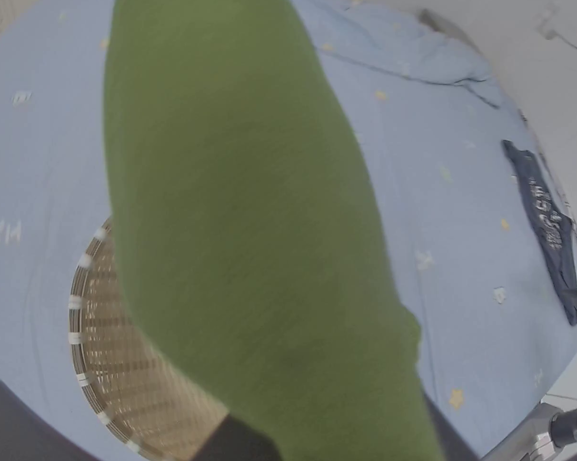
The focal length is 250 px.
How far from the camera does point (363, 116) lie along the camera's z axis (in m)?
0.452

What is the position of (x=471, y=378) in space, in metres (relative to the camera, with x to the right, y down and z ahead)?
(0.300, 0.276, 0.327)

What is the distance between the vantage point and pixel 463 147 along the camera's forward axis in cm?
52.7

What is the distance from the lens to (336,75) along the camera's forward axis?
47.5 centimetres

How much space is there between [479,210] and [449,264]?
0.648 feet

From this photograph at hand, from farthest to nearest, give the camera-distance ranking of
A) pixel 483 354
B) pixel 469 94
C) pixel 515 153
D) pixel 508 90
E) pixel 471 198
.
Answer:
pixel 508 90 → pixel 469 94 → pixel 515 153 → pixel 471 198 → pixel 483 354

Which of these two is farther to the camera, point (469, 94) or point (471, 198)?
point (469, 94)

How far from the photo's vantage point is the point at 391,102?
49.9cm

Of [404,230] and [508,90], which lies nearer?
[404,230]

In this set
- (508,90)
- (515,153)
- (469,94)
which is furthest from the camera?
(508,90)

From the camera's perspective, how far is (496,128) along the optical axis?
64.4cm

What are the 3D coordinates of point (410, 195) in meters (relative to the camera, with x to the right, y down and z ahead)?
(0.225, -0.060, 0.415)

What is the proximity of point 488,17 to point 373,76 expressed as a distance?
1443mm

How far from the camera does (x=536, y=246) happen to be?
0.491m

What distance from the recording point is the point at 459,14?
3.277 ft

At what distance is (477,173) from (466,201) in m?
0.132

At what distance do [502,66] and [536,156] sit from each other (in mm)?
643

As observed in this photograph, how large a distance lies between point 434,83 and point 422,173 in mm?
437

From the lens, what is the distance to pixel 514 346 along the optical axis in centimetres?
36.6

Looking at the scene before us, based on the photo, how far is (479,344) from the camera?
0.351 meters

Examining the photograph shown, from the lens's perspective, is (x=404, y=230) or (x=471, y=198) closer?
(x=404, y=230)

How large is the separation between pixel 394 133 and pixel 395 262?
0.936 feet

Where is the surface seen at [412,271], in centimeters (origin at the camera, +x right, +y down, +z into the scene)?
(19.6, 7.2, 36.4)
